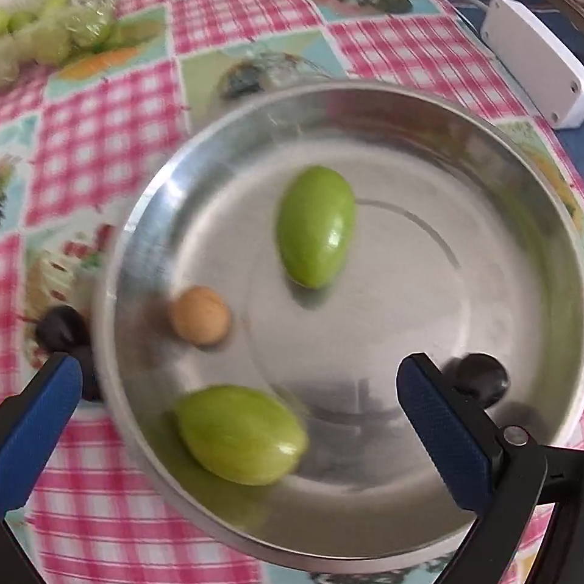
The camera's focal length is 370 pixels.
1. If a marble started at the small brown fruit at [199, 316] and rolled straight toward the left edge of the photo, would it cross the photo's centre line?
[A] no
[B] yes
[A] no
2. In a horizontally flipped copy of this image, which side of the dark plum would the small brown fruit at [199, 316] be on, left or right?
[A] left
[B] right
[B] right
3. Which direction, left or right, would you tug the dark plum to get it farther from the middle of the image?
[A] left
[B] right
[B] right
